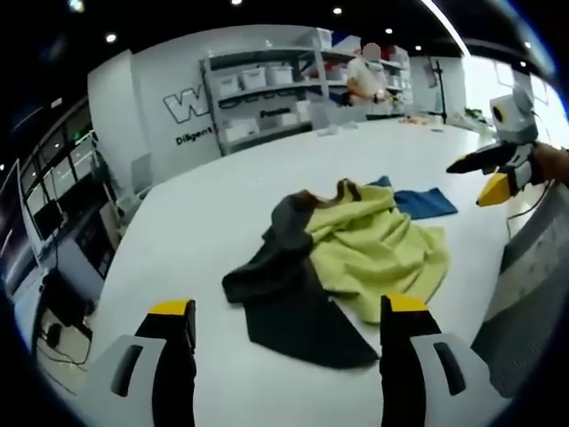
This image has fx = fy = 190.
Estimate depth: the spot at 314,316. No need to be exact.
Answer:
~7 inches
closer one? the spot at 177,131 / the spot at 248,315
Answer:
the spot at 248,315
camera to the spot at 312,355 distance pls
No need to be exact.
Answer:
~5 inches
